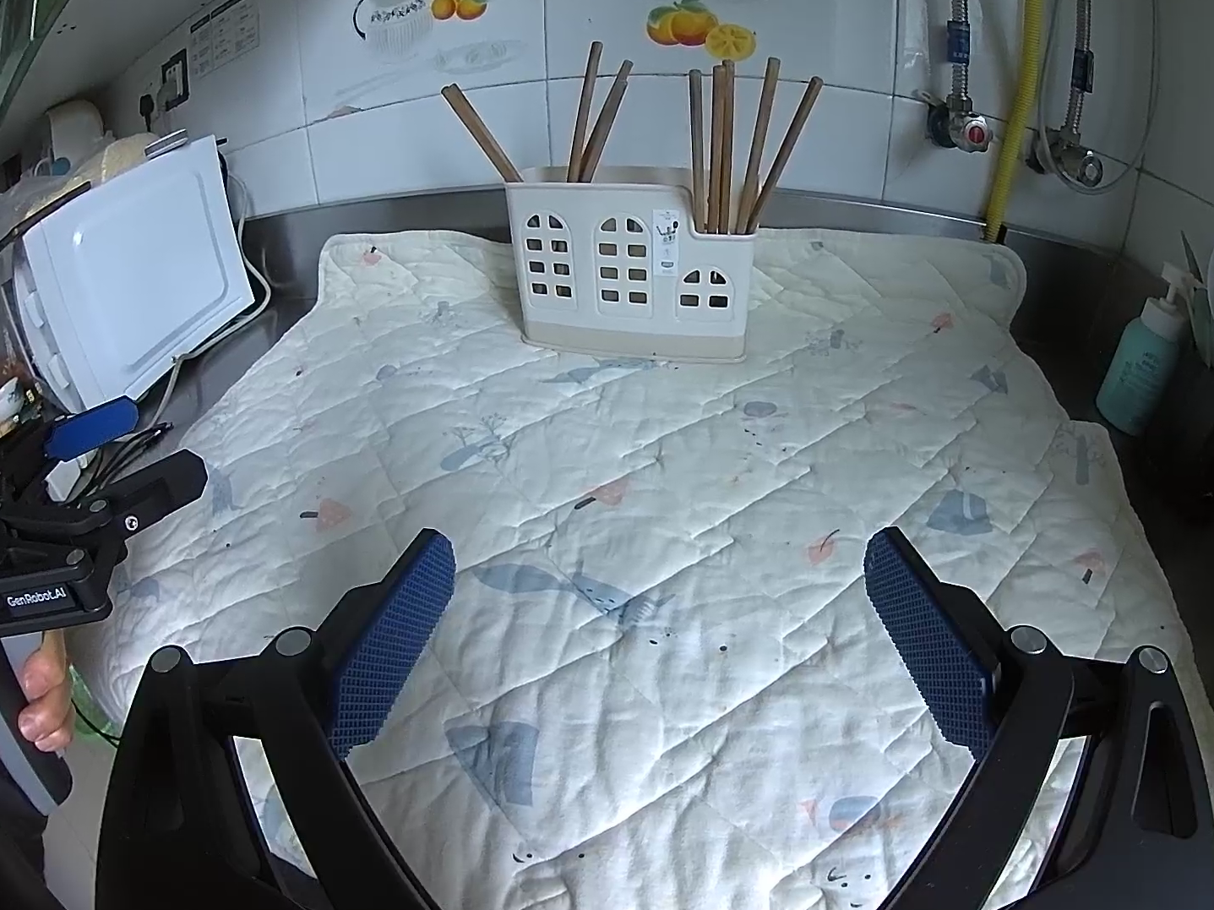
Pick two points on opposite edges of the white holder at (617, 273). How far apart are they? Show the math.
Physical size: about 15.7 cm
Edges: (620, 356), (632, 166)
Apparent size = sqrt((632 - 620)^2 + (356 - 166)^2) = 190 px
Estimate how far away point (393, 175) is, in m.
0.506
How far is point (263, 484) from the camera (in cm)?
28.7
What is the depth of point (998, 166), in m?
0.396
